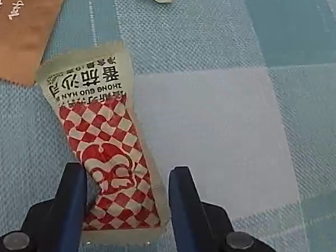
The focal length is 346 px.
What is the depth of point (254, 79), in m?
0.167
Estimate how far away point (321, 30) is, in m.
0.189
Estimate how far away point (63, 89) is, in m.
0.130
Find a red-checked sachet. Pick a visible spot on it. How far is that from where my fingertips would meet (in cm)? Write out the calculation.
Where the fingertips would meet: pixel (123, 181), depth ~ 13.1 cm
Red-checked sachet: pixel (109, 152), depth ~ 12.1 cm
Ahead = object depth - fingertip depth = 12.1 - 13.1 = -1.0 cm
Right of the fingertips ~ -0.5 cm
Down from the fingertips ~ -1.3 cm
Straight-line distance = sqrt(ahead**2 + right**2 + down**2) = sqrt((-1.0)**2 + (-0.5)**2 + (-1.3)**2) = 1.7 cm
